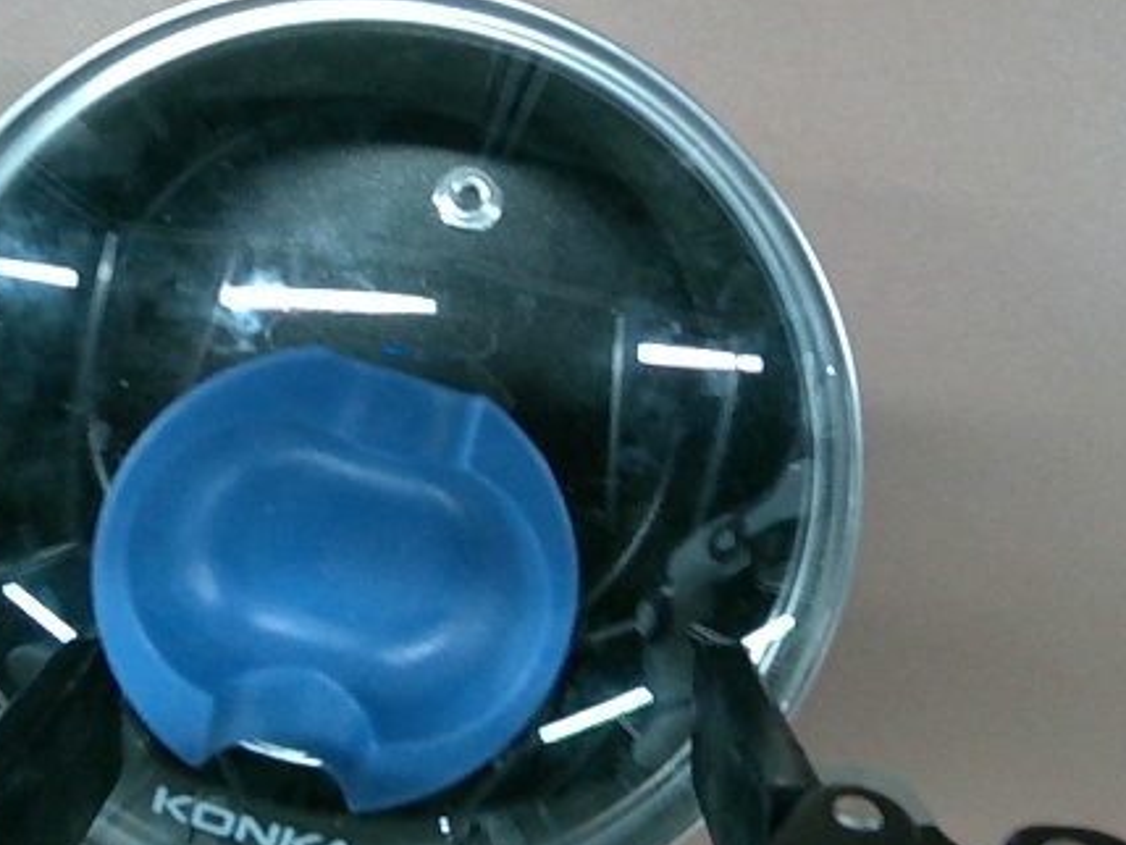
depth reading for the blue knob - 5 inches
